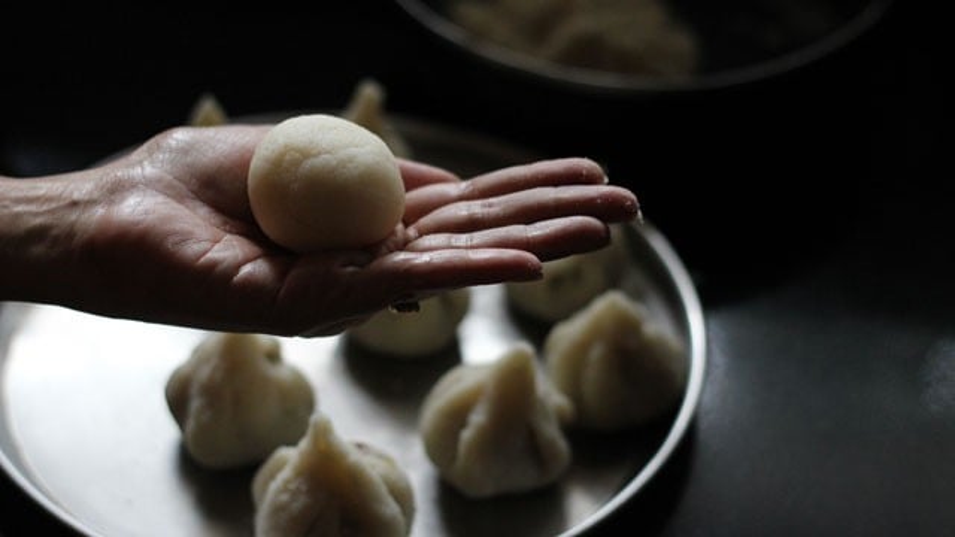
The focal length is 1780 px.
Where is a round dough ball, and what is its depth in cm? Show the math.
Pixel: (324, 184)
Endpoints: (249, 169), (403, 202)
Span in the image = √((403 − 249)² + (202 − 169)²) = 157 px
Real span ≈ 4.7 cm
Depth = focal length × real span / span in the image = 1780 × 4.7 / 157 = 53.3 cm
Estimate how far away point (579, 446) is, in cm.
60.6
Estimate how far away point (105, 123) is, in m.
0.732
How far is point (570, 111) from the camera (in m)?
0.668
